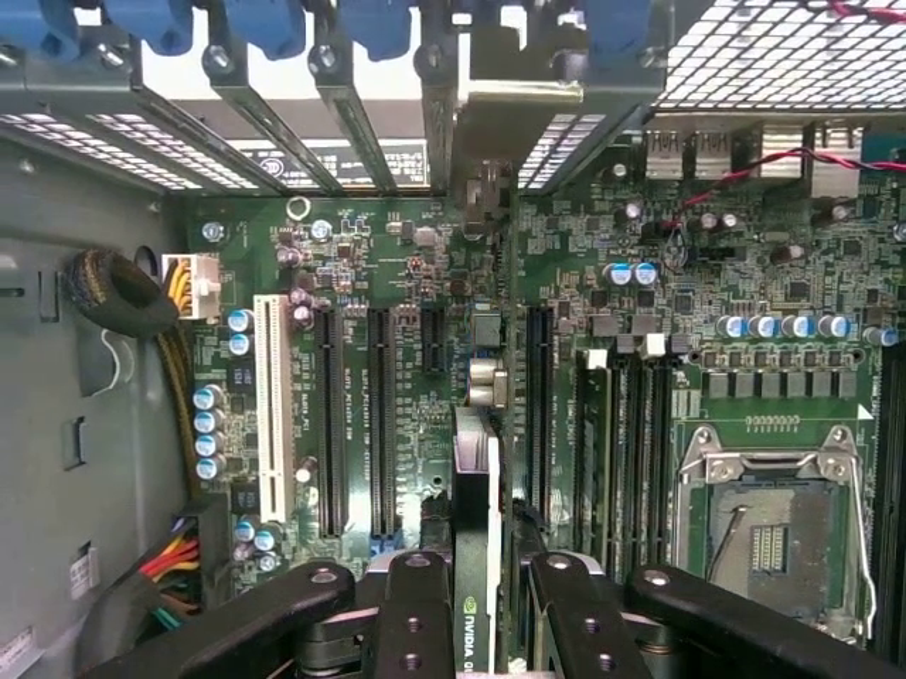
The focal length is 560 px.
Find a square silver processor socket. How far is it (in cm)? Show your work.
Location: (772, 531)
Edge pixels: (677, 529), (865, 529)
Size in pixels = 865 - 677 = 188 px
True size ≈ 7.5 cm
Depth = focal length × true size / size in pixels = 560 × 7.5 / 188 = 22.3 cm
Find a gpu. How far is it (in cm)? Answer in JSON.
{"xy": [477, 538], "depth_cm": 12.4}
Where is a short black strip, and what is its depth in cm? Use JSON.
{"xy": [432, 341], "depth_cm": 21.4}
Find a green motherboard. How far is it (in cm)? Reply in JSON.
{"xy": [708, 297], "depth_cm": 21.9}
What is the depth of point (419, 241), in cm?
21.5
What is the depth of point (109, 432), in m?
0.18
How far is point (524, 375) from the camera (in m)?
0.22
